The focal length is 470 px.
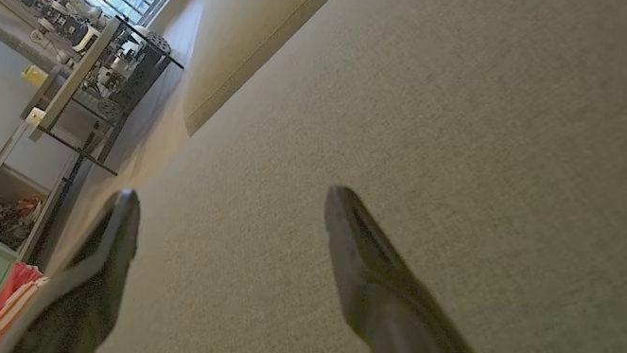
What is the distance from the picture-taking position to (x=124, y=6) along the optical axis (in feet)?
12.69

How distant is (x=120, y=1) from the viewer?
12.606 ft

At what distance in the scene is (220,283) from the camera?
0.28 m

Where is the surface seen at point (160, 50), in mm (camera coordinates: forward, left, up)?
(2646, 904, 751)

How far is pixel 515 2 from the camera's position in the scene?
0.23 metres

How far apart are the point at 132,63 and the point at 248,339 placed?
3.08 meters

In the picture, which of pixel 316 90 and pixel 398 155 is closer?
pixel 398 155

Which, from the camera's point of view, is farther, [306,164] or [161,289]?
[161,289]

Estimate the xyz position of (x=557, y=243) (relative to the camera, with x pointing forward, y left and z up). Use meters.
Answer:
(0.168, -0.078, -0.022)

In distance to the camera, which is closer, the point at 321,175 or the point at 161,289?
the point at 321,175

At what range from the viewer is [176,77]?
253.0 cm

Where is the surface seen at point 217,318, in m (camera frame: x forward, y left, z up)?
(0.267, 0.056, -0.082)

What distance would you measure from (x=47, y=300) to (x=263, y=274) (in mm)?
193

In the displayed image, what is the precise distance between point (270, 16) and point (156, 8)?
12.239 feet

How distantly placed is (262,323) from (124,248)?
16.4 cm

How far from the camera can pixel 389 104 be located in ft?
0.85

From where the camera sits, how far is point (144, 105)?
107.94 inches

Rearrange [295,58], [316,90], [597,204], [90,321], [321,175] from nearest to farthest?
[90,321], [597,204], [321,175], [316,90], [295,58]

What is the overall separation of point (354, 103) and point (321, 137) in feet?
0.09

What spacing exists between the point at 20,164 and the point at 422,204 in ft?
9.38

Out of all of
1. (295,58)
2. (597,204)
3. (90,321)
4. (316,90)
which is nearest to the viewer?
(90,321)

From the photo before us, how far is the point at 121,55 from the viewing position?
9.925 feet

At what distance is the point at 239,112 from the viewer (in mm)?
414
